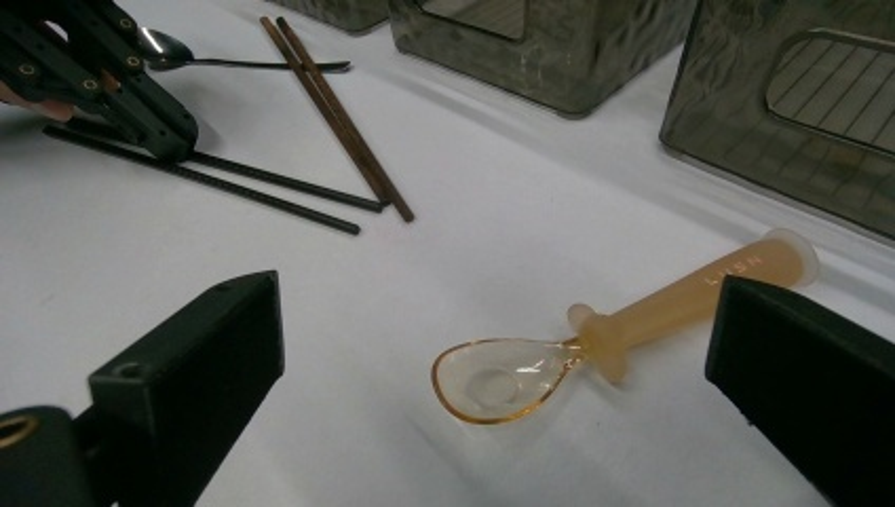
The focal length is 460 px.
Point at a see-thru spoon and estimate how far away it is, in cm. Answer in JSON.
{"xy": [499, 377], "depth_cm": 14.6}
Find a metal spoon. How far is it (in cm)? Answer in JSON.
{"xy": [165, 53], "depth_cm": 32.3}
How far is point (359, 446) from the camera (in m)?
0.138
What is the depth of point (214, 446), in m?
0.068
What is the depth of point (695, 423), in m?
0.130
